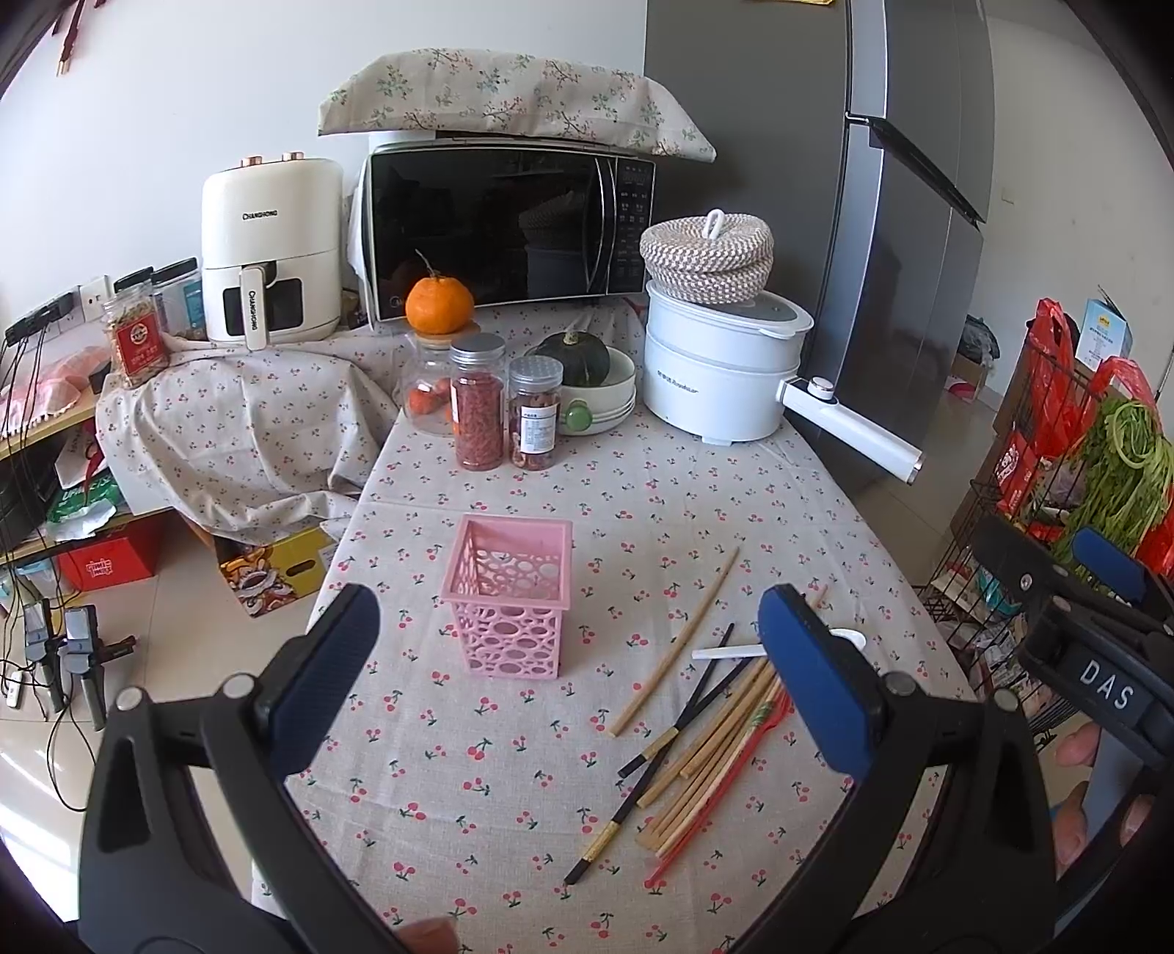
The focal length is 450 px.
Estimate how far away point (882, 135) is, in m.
0.382
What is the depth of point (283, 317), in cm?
51.7
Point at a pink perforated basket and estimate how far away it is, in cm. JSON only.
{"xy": [507, 581], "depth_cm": 32.5}
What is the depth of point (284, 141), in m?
0.602
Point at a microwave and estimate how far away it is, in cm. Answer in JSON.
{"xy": [527, 220], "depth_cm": 57.0}
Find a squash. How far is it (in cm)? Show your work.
Pixel: (585, 356)
Endpoints: (552, 334), (603, 381)
Size in the image = √((603 - 552)² + (381 - 334)²) = 69 px
Physical size ≈ 8.7 cm
Depth = focal length · physical size / size in the image = 450 · 8.7 / 69 = 56.7 cm
